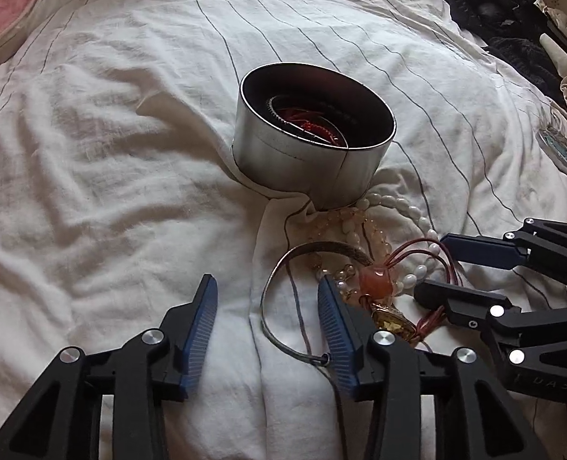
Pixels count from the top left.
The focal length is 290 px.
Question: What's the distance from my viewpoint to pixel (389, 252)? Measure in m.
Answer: Around 0.162m.

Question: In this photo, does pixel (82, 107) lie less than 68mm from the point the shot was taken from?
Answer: No.

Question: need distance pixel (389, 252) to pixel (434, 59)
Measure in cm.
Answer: Around 35.6cm.

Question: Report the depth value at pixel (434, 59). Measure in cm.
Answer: Around 33.3cm.

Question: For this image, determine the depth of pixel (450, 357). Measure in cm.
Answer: Around 7.3cm.

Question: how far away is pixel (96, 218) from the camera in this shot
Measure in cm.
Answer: Around 13.2cm.

